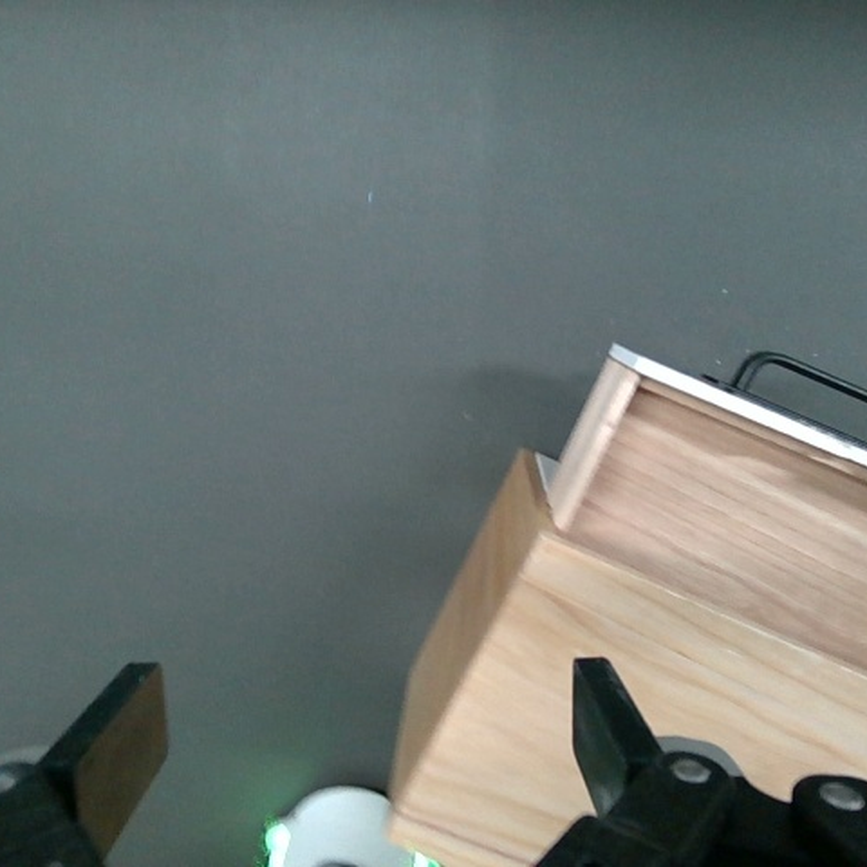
- Must the jaws be moved left so they line up with the black bar handle? (Y/N)
- N
- on the wrist cam picture how far up or down is the black bar handle from where the fingers aim
In inches, please. Use a full sentence.
- In the gripper's frame, the black bar handle sits relative to its pointing line, up or down, at 2.7 in up.
- Advance the TCP 15 in along its approach direction: would it remain short of the black bar handle? (Y/N)
- N
